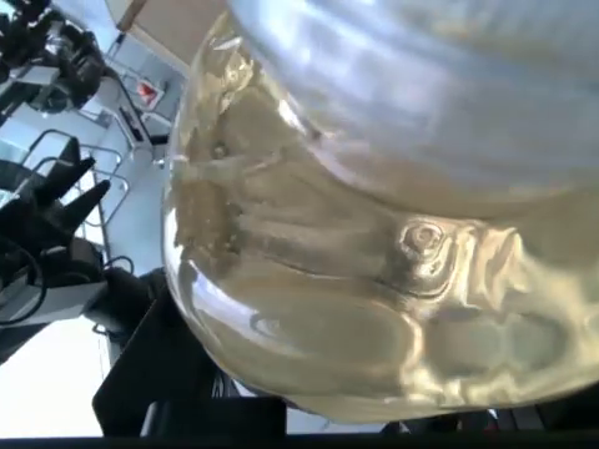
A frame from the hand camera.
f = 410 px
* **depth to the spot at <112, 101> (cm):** 178.3
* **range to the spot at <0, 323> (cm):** 57.2
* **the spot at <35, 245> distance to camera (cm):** 58.3
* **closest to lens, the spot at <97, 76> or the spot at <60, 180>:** spot at <60, 180>
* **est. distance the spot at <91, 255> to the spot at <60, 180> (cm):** 12.4
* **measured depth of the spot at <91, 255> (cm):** 64.1
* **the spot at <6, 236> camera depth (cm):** 56.7
